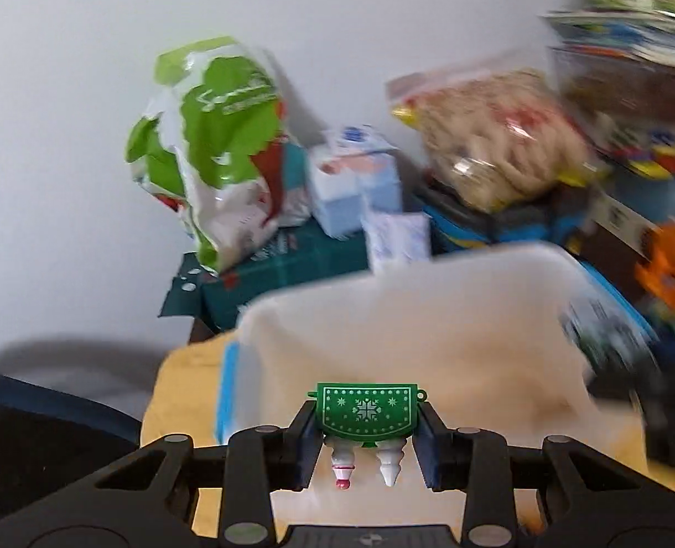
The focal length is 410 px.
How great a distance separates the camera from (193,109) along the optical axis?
0.453m

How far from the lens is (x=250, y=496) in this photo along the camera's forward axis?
0.069 metres

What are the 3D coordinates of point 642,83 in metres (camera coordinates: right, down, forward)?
(0.378, -0.258, 0.376)

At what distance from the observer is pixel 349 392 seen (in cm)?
13.2

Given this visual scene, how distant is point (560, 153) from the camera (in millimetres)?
471

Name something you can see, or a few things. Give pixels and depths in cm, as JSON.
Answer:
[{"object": "small green ornament", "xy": [367, 411], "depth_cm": 12.8}]

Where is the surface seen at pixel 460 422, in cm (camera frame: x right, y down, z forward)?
(11.3, 13.7, 35.0)

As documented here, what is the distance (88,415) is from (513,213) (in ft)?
2.366

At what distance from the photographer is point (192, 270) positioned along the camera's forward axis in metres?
0.630

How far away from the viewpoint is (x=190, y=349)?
1.678 feet

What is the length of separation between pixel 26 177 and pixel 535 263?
784 mm

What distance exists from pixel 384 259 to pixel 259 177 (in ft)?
0.610

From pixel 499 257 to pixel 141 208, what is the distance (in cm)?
57.5

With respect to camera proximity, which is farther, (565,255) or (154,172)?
(154,172)

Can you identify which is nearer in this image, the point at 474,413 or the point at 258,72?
the point at 474,413

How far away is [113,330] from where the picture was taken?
0.752 m

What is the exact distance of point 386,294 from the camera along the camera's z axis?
0.337m

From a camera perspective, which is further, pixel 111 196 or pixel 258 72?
pixel 111 196
